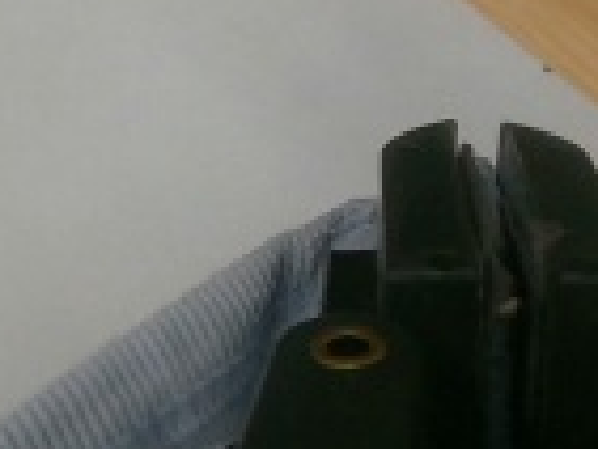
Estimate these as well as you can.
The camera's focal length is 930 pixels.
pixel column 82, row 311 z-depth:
9.2 inches
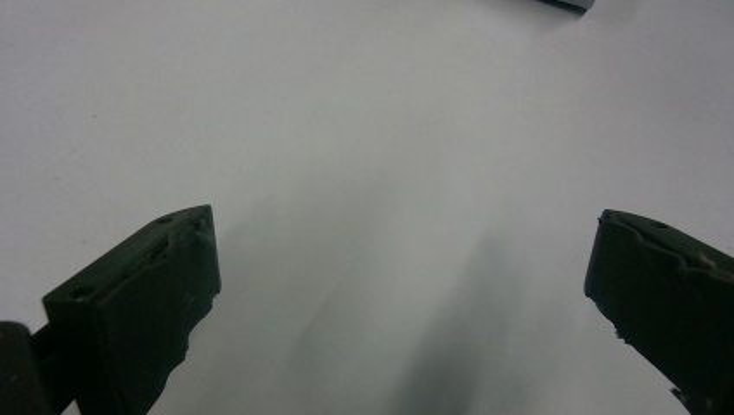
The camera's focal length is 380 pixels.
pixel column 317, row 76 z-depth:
7.4 inches
